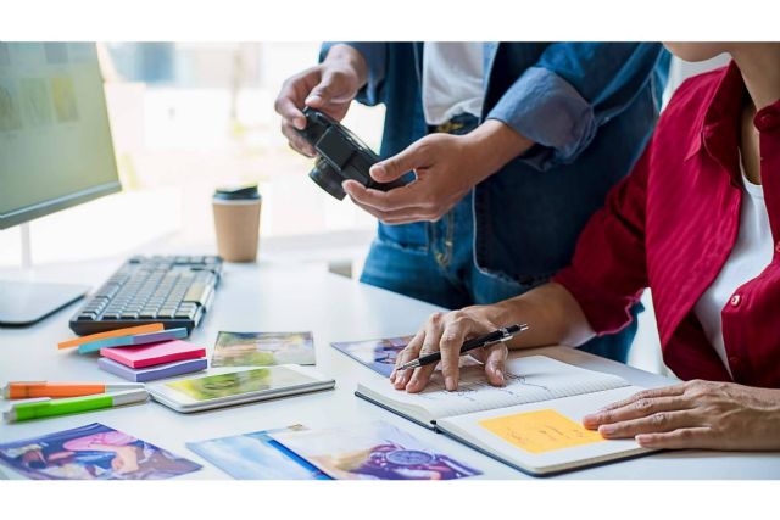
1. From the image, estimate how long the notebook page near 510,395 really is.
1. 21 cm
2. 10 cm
1. 21 cm
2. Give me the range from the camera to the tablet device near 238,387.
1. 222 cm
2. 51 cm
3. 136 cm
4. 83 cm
3. 136 cm
